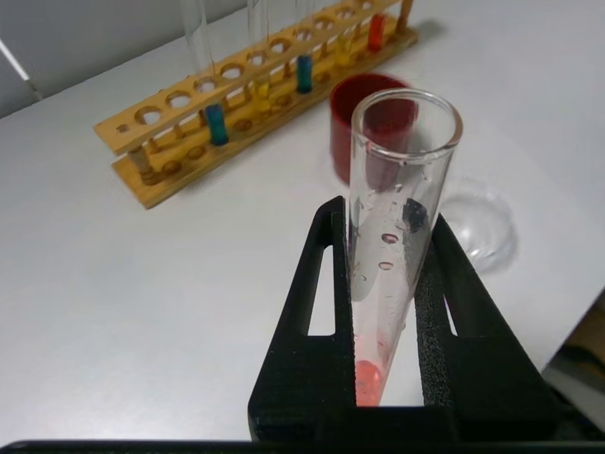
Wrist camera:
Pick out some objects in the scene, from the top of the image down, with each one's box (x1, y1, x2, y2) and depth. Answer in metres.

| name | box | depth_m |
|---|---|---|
| wooden test tube rack | [94, 0, 418, 209] | 0.430 |
| red cup | [330, 73, 415, 186] | 0.102 |

